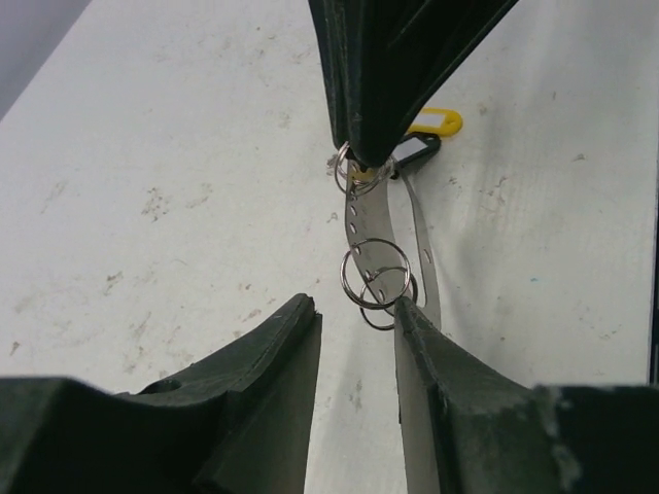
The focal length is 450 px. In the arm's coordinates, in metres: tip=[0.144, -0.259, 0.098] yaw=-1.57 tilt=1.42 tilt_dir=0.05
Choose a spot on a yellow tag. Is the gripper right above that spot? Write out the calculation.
Yellow tag: at (439, 120)
Spot straight below the gripper: (419, 372)
Gap right in the image: about 0.023 m
Gap up in the image: about 0.160 m
Image right, in the arm's axes = (cos(yaw), sin(yaw)) = (cos(-1.57), sin(-1.57)) = (0.001, -1.000)
Image up, in the arm's axes = (-sin(yaw), cos(yaw)) = (1.000, 0.001)
Move = gap right * image right + gap up * image up = 0.023 * (0.001, -1.000) + 0.160 * (1.000, 0.001) = (0.160, -0.023) m
Target = tip + move = (0.144, -0.259) + (0.160, -0.023) = (0.304, -0.282) m
Length of the move = sqrt(0.160^2 + (-0.023)^2) = 0.162 m
Lined up (within 0.02 m)? 0.162 >= 0.02, so no
